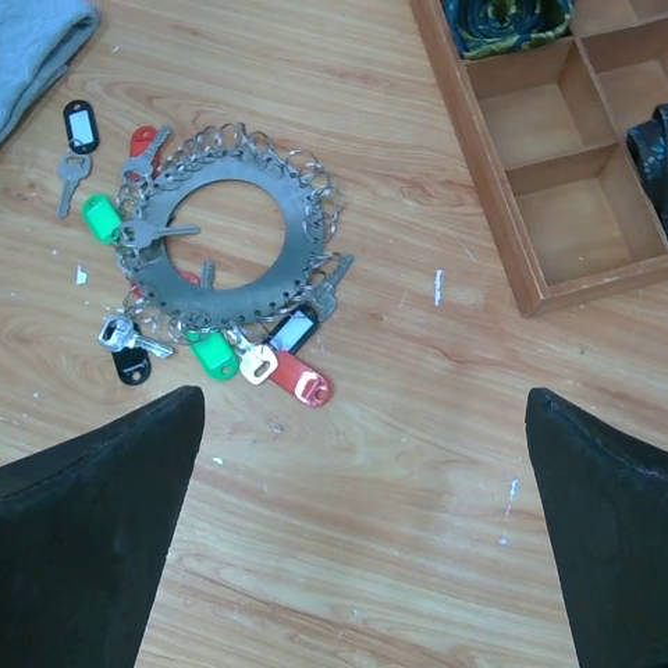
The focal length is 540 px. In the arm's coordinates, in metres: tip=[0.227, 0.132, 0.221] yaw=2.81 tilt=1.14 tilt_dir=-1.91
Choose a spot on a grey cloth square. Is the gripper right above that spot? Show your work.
Grey cloth square: pixel (7, 48)
Going straight down, the gripper lands at: (373, 446)
Offset right in the image ≈ -0.272 m
Offset up in the image ≈ 0.286 m
Image right, in the arm's axes = (cos(yaw), sin(yaw)) = (cos(2.81), sin(2.81)) = (-0.946, 0.326)
Image up, in the arm's axes = (-sin(yaw), cos(yaw)) = (-0.326, -0.946)
Move = offset right × image right + offset up × image up = -0.272 × (-0.946, 0.326) + 0.286 × (-0.326, -0.946) = (0.164, -0.359) m
Target = tip + move = (0.227, 0.132) + (0.164, -0.359) = (0.391, -0.227) m
Length of the move = √(0.164² + (-0.359)²) = 0.395 m
Lined up (within 0.02 m)? 0.395 ≥ 0.02, so no
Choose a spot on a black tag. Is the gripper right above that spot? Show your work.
Black tag: pixel (81, 128)
Going straight down, the gripper lands at: (373, 446)
Offset right in the image ≈ -0.223 m
Offset up in the image ≈ 0.235 m
Image right, in the arm's axes = (cos(yaw), sin(yaw)) = (cos(2.81), sin(2.81)) = (-0.946, 0.326)
Image up, in the arm's axes = (-sin(yaw), cos(yaw)) = (-0.326, -0.946)
Move = offset right × image right + offset up × image up = -0.223 × (-0.946, 0.326) + 0.235 × (-0.326, -0.946) = (0.134, -0.295) m
Target = tip + move = (0.227, 0.132) + (0.134, -0.295) = (0.361, -0.163) m
Length of the move = √(0.134² + (-0.295)²) = 0.324 m
Lined up (within 0.02 m)? 0.324 ≥ 0.02, so no
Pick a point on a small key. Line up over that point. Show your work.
Small key: pixel (75, 167)
Going straight down, the gripper lands at: (373, 446)
Offset right in the image ≈ -0.223 m
Offset up in the image ≈ 0.203 m
Image right, in the arm's axes = (cos(yaw), sin(yaw)) = (cos(2.81), sin(2.81)) = (-0.946, 0.326)
Image up, in the arm's axes = (-sin(yaw), cos(yaw)) = (-0.326, -0.946)
Move = offset right × image right + offset up × image up = -0.223 × (-0.946, 0.326) + 0.203 × (-0.326, -0.946) = (0.145, -0.265) m
Target = tip + move = (0.227, 0.132) + (0.145, -0.265) = (0.372, -0.133) m
Length of the move = √(0.145² + (-0.265)²) = 0.302 m
Lined up to begin with (within 0.02 m)? 0.302 ≥ 0.02, so no
